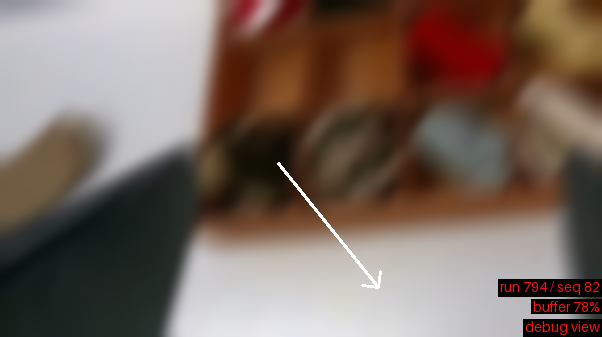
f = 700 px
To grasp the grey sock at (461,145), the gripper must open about 5.1 cm.
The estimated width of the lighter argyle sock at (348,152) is 7.2 cm.
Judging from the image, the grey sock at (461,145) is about 8.0 cm long.
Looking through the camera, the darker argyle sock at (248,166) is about 52.3 cm away.
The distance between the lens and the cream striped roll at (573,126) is 48.5 cm.
